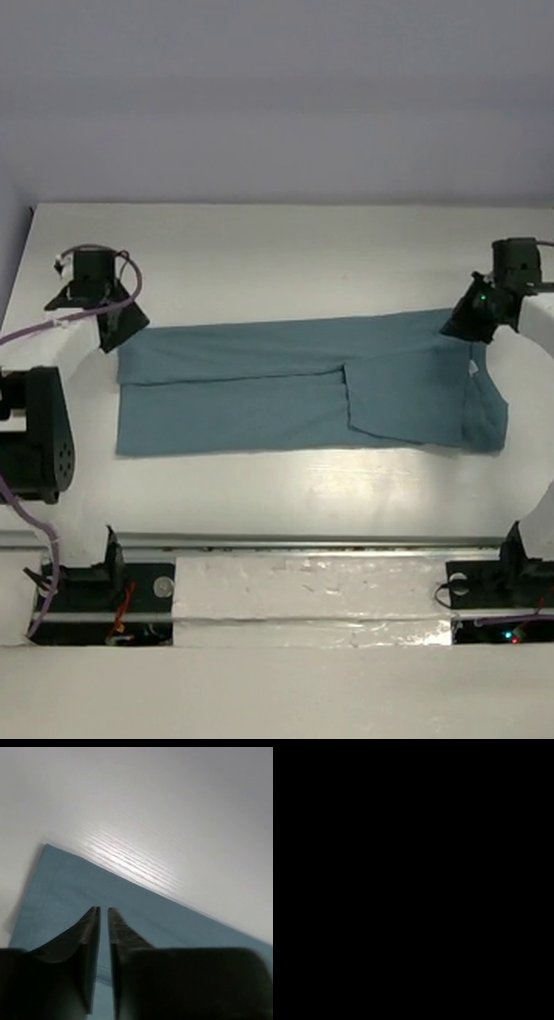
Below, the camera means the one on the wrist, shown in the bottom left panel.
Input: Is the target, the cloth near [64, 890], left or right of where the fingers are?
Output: left
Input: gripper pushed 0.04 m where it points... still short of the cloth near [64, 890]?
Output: yep
